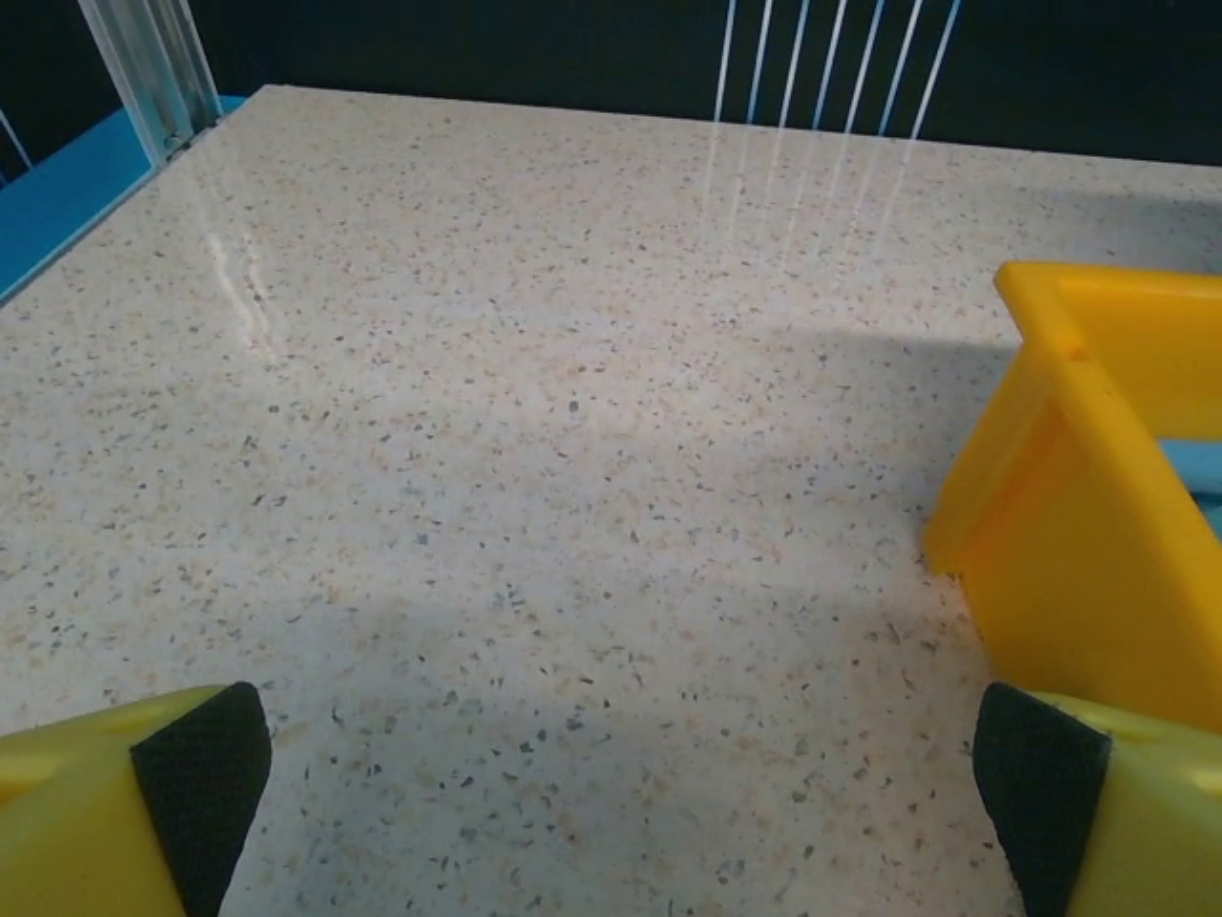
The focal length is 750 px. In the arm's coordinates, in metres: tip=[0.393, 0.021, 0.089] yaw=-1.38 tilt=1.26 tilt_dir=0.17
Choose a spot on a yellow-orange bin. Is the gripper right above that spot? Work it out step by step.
Yellow-orange bin: at (1075, 539)
Going straight down, the gripper lands at: (599, 905)
Gap right in the picture ≈ 0.092 m
Gap up in the picture ≈ 0.053 m
Picture right, in the arm's axes = (cos(yaw), sin(yaw)) = (cos(-1.38), sin(-1.38)) = (0.190, -0.982)
Picture up, in the arm's axes = (-sin(yaw), cos(yaw)) = (0.982, 0.190)
Move = gap right × picture right + gap up × picture up = 0.092 × (0.190, -0.982) + 0.053 × (0.982, 0.190) = (0.070, -0.080) m
Target = tip + move = (0.393, 0.021) + (0.070, -0.080) = (0.463, -0.059) m
Distance to move = √(0.070² + (-0.080)²) = 0.106 m
Lined up (within 0.02 m)? 0.106 ≥ 0.02, so no
